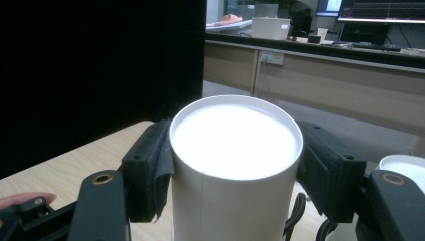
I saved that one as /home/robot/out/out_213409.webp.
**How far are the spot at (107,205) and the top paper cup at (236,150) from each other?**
roughly 46 millimetres

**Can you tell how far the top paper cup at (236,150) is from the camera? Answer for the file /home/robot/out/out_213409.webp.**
roughly 82 millimetres

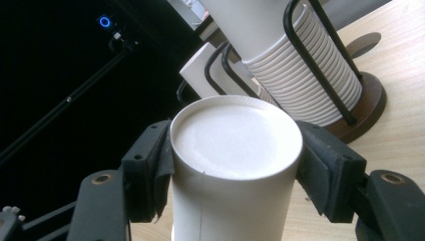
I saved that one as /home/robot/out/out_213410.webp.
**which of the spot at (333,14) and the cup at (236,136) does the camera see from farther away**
the spot at (333,14)

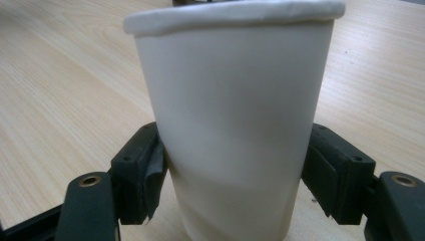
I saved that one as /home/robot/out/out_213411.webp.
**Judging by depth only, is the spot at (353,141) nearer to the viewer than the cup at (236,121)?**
no

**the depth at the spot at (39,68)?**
roughly 224 millimetres

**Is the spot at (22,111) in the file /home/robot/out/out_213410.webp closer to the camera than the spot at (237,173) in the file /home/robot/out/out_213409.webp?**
no

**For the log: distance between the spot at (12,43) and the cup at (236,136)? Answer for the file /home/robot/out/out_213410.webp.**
roughly 1241 millimetres

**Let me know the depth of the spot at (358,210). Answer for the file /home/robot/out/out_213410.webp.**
roughly 67 millimetres

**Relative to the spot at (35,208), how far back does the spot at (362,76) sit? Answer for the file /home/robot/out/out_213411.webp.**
roughly 68 millimetres

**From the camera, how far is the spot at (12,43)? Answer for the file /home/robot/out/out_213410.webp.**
roughly 922 millimetres

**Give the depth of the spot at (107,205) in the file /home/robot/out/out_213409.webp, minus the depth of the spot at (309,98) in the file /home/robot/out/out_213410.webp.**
-146 millimetres

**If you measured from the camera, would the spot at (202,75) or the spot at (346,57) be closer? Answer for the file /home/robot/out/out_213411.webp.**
the spot at (202,75)

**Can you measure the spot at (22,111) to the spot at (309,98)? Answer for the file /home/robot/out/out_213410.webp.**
roughly 1131 millimetres

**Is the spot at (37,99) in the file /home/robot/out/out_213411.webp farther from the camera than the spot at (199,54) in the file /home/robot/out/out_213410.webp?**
no

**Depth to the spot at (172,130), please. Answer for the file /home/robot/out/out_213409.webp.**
roughly 88 millimetres

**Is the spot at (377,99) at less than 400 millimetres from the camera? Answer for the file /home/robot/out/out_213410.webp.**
yes

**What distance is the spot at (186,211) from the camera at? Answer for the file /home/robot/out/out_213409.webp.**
roughly 85 millimetres

